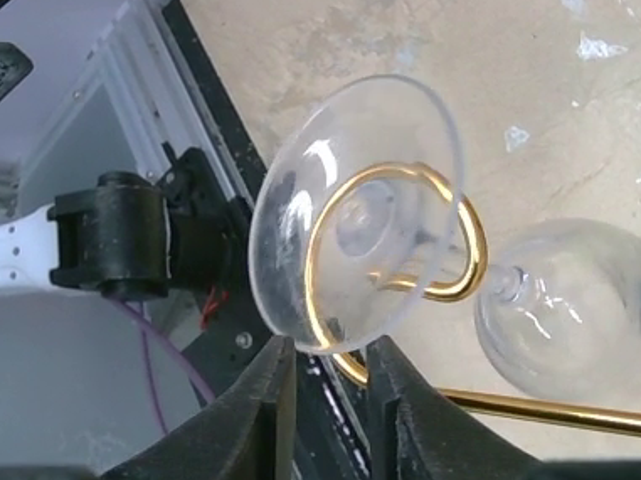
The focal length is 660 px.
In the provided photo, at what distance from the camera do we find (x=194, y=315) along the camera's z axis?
590 mm

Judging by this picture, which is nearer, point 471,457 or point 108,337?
point 471,457

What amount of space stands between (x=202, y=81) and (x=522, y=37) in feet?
1.008

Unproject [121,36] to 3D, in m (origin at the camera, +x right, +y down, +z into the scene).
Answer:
(-0.204, -0.209, 0.692)

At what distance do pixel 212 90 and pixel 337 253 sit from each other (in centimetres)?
48.3

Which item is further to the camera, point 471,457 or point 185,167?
point 185,167

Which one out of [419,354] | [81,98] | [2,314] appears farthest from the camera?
[2,314]

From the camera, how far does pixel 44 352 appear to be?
732 mm

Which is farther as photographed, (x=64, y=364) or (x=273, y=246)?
(x=64, y=364)

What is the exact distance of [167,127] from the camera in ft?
2.098

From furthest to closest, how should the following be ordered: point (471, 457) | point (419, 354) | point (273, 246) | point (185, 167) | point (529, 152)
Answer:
1. point (185, 167)
2. point (419, 354)
3. point (529, 152)
4. point (273, 246)
5. point (471, 457)

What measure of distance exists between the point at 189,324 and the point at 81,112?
0.296 m

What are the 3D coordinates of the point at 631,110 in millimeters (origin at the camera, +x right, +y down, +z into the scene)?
(184, -76, 388)

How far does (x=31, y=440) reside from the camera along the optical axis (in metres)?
0.735

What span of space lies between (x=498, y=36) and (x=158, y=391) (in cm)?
42.1

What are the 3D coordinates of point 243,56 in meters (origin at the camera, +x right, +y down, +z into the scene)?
(-0.068, -0.161, 0.593)

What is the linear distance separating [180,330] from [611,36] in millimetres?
417

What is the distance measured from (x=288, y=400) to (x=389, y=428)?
38 mm

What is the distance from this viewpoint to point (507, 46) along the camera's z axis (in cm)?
43.9

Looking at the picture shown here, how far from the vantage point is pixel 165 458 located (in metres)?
0.078

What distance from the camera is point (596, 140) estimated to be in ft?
1.307

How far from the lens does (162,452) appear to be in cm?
8.1

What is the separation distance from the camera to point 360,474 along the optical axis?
0.477 meters
